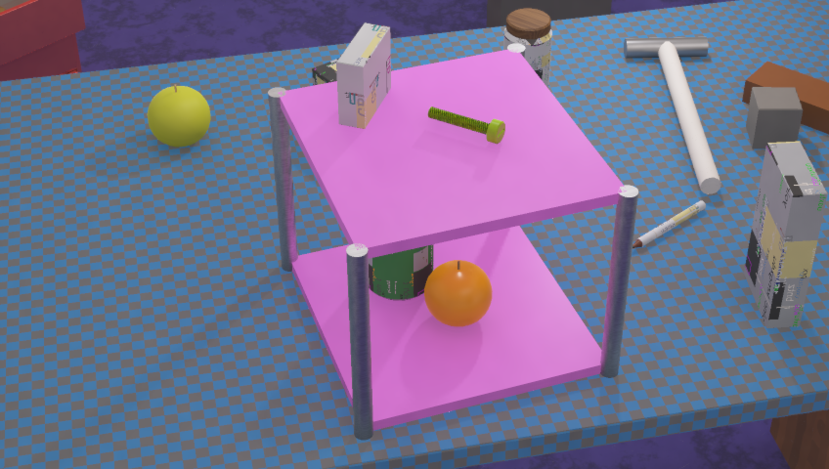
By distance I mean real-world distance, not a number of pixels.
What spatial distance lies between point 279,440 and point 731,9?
1.029 meters

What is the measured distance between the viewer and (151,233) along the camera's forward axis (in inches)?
65.95

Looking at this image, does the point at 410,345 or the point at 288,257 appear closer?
the point at 410,345

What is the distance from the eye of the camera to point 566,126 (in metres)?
1.433

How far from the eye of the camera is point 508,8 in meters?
3.702

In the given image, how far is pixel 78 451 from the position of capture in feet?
4.608

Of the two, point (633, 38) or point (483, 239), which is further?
point (633, 38)

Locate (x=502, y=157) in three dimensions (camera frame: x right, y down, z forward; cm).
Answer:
(8.5, -7.4, 139.1)

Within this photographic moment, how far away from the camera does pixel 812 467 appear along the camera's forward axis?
2548 mm

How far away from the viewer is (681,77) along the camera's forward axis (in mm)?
1888

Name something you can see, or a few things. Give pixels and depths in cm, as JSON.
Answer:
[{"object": "block", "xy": [773, 115], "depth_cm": 177.1}, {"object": "box", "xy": [364, 75], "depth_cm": 139.4}]

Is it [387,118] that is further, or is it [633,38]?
[633,38]

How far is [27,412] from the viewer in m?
1.447

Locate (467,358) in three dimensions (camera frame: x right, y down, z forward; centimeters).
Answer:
(5.5, 12.7, 148.9)

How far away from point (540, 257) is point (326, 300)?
24.6cm

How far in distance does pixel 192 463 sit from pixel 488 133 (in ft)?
1.398

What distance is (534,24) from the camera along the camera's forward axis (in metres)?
1.785

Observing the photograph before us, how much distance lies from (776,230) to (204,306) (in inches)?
24.01
